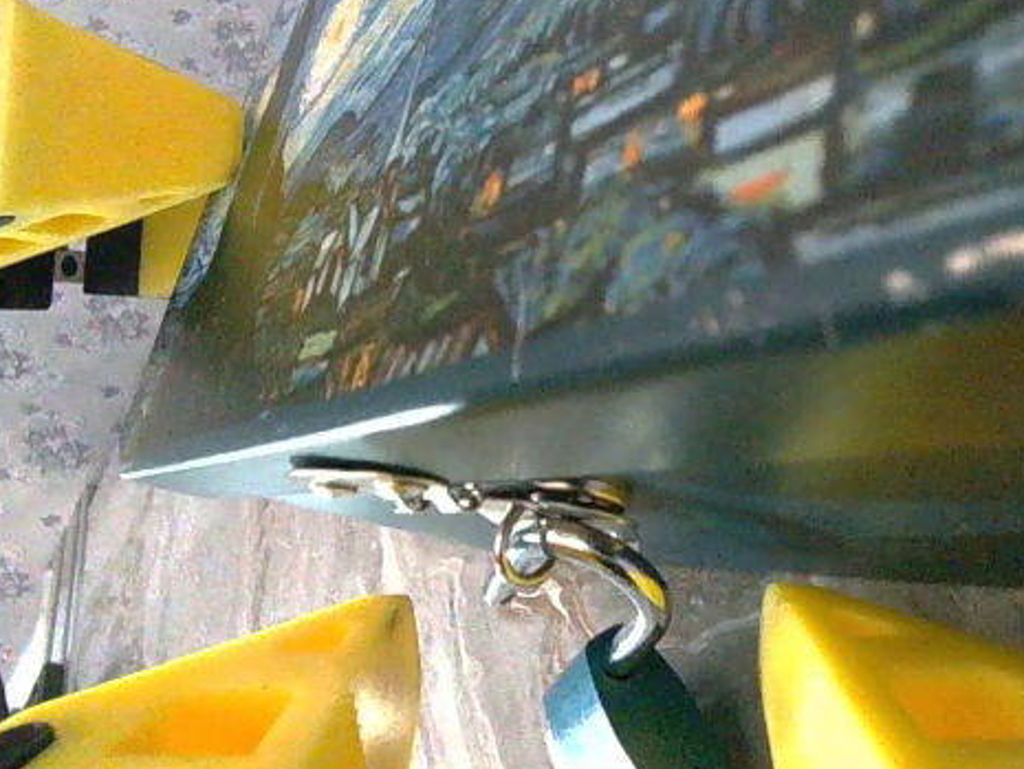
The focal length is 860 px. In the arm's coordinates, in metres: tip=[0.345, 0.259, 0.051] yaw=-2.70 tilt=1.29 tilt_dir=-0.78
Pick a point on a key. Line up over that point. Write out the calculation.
Key: at (633, 745)
Where the gripper would land: (624, 640)
Error right in the picture ≈ -0.007 m
Error up in the picture ≈ -0.009 m
Picture right, in the arm's axes = (cos(yaw), sin(yaw)) = (cos(-2.70), sin(-2.70)) = (-0.904, -0.427)
Picture up, in the arm's axes = (-sin(yaw), cos(yaw)) = (0.427, -0.904)
Move = error right × picture right + error up × picture up = -0.007 × (-0.904, -0.427) + (-0.009) × (0.427, -0.904) = (0.002, 0.011) m
Target = tip + move = (0.345, 0.259) + (0.002, 0.011) = (0.347, 0.270) m
Length of the move = √(0.002² + 0.011²) = 0.011 m
Lined up to begin with (within 0.02 m)? 0.011 < 0.02, so yes
